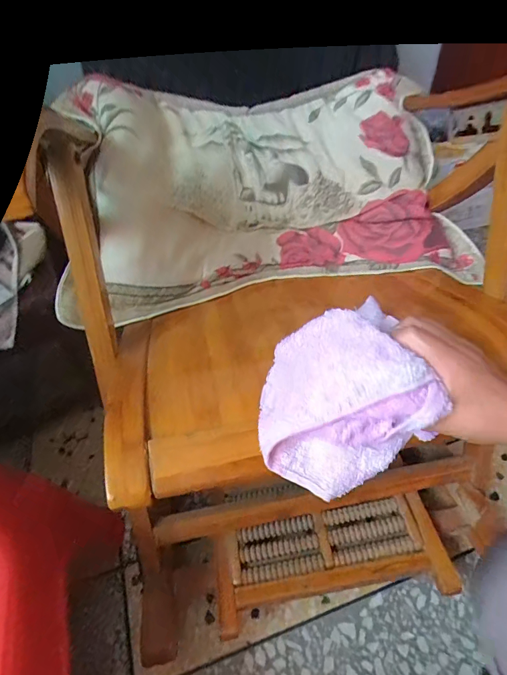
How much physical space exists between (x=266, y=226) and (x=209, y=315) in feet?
0.64

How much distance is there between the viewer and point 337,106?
0.60 meters

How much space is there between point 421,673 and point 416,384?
477 millimetres

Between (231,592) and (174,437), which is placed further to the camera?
(231,592)

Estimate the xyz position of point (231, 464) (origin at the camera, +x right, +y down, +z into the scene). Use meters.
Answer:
(-0.019, 0.110, 0.336)

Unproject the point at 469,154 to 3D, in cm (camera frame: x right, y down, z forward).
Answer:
(50.3, -42.8, 90.2)

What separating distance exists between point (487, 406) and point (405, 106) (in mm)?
468

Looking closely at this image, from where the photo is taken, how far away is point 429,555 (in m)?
0.52

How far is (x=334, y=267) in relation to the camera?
60.1 cm

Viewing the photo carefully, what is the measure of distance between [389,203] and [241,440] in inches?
17.82

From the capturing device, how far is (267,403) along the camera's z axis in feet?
1.14

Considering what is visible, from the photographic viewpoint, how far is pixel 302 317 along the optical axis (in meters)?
0.49

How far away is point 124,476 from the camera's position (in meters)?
0.33

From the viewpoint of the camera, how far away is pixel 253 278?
1.951 feet

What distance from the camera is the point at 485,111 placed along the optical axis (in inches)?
19.07

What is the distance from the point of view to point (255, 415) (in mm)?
353

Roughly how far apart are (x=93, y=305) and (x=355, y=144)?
461mm

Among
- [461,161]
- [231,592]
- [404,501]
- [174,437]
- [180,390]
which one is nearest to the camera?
[174,437]

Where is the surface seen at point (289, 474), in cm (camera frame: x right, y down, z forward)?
(3.1, 11.8, 33.3)

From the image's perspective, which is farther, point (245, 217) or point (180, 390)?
point (245, 217)

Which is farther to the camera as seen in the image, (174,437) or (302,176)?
(302,176)

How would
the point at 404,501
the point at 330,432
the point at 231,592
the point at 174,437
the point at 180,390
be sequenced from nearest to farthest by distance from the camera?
1. the point at 330,432
2. the point at 174,437
3. the point at 180,390
4. the point at 231,592
5. the point at 404,501

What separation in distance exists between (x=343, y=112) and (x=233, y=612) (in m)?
0.72
